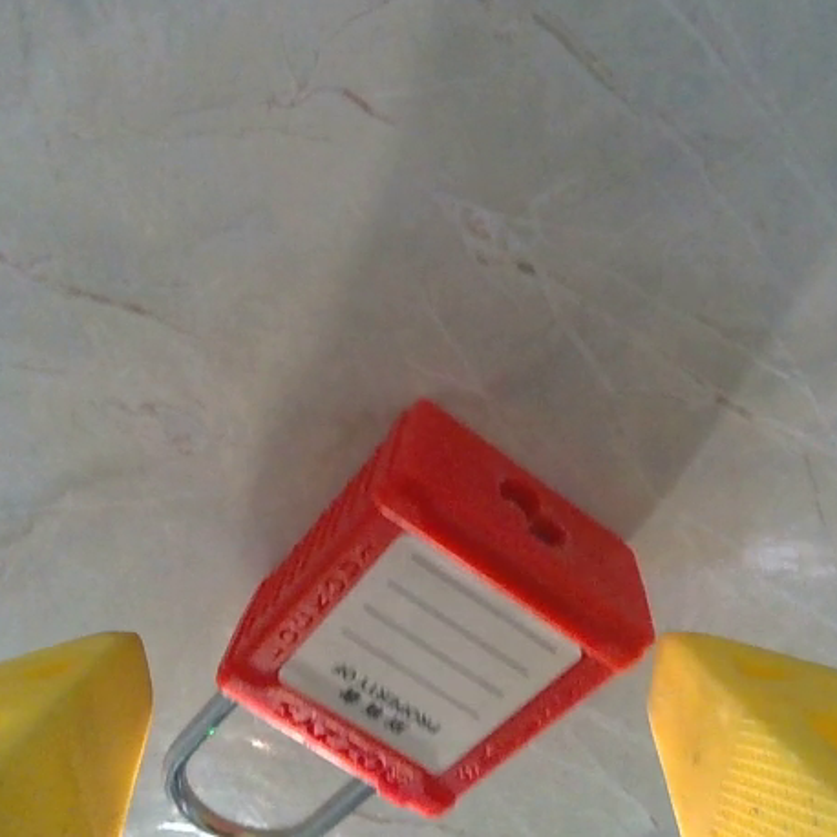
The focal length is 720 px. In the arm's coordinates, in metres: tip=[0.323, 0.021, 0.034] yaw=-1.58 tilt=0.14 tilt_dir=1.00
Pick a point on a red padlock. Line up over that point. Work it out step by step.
Red padlock: pixel (441, 646)
Where the gripper would land: (399, 672)
Error right in the image ≈ 0.006 m
Error up in the image ≈ 0.007 m
Image right, in the arm's axes = (cos(yaw), sin(yaw)) = (cos(-1.58), sin(-1.58)) = (-0.009, -1.000)
Image up, in the arm's axes = (-sin(yaw), cos(yaw)) = (1.000, -0.009)
Move = error right * image right + error up * image up = 0.006 * (-0.009, -1.000) + 0.007 * (1.000, -0.009) = (0.007, -0.006) m
Goal = tip + move = (0.323, 0.021) + (0.007, -0.006) = (0.330, 0.015) m
Length of the move = sqrt(0.007^2 + (-0.006)^2) = 0.009 m
Lined up to begin with (within 0.02 m)? 0.009 < 0.02, so yes
